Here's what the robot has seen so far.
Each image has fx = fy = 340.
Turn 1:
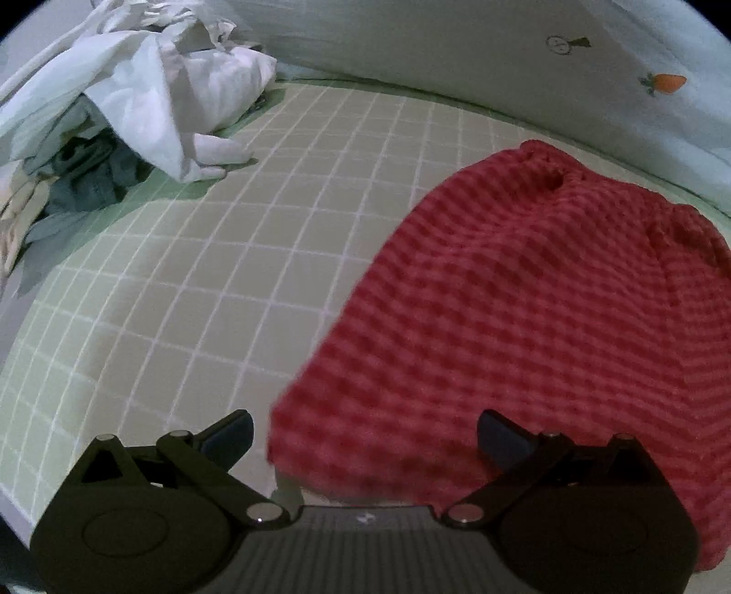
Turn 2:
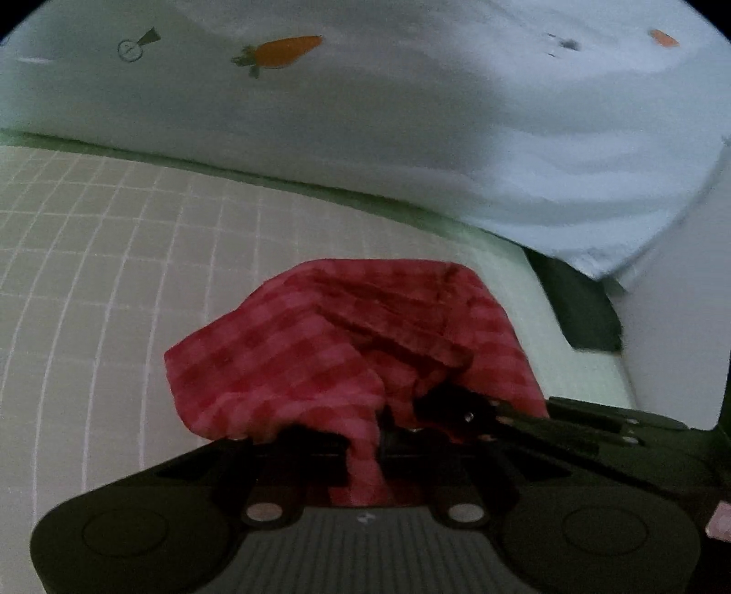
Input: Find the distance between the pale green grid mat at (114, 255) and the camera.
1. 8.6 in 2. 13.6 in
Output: 1
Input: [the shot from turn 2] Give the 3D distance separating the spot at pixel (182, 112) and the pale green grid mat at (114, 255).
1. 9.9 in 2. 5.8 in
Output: 2
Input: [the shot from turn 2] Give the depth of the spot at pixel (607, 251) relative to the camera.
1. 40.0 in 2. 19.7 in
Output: 2
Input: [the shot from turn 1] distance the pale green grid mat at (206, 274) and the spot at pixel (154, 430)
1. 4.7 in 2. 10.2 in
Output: 1
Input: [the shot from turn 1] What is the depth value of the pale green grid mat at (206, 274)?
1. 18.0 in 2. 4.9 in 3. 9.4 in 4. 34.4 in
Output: 3
